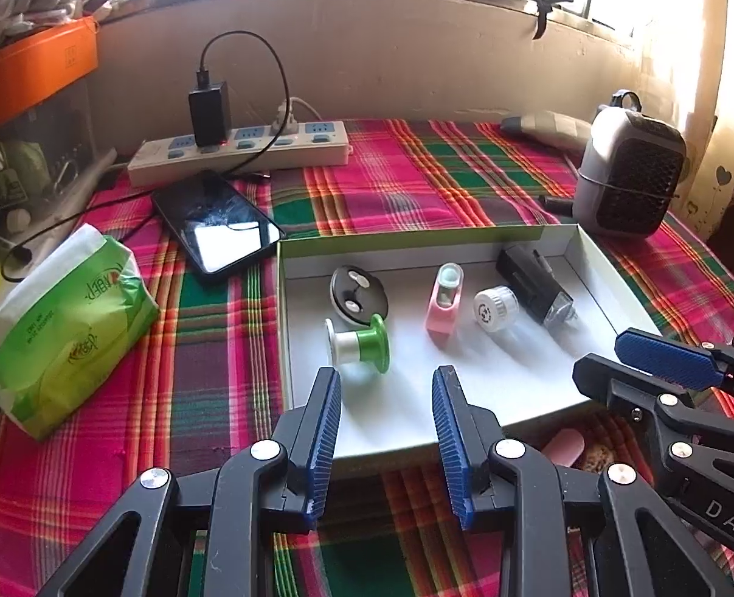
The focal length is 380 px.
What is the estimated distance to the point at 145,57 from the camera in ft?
1.212

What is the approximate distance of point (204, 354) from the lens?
0.218m

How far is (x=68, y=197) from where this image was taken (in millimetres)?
344

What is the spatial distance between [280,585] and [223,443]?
0.081 meters

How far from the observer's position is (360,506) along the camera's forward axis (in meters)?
0.163

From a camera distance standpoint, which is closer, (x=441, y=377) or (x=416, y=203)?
(x=441, y=377)

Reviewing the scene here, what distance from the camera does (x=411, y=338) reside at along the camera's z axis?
0.233m

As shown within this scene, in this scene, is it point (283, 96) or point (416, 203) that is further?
point (283, 96)

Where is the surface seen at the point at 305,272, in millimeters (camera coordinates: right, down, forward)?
(-43, -18, 259)

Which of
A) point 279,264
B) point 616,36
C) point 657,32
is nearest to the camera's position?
point 279,264

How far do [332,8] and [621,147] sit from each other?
0.403 meters

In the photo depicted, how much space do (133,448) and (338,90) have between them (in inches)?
19.85

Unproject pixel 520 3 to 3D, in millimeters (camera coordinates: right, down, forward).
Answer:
(233, -455, 412)

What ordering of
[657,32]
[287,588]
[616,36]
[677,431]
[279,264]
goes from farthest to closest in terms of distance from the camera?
1. [616,36]
2. [657,32]
3. [279,264]
4. [287,588]
5. [677,431]

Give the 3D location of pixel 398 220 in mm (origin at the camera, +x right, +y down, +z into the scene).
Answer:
(27, -68, 320)

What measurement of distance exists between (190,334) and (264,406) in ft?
0.248

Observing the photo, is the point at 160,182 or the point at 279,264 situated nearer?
the point at 279,264

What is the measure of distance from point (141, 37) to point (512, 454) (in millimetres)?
584

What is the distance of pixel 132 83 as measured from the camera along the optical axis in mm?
385

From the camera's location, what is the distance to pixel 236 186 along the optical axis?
35.5cm

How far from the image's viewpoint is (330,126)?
407 mm

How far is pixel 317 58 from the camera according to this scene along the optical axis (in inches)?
17.44

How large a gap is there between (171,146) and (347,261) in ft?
0.934
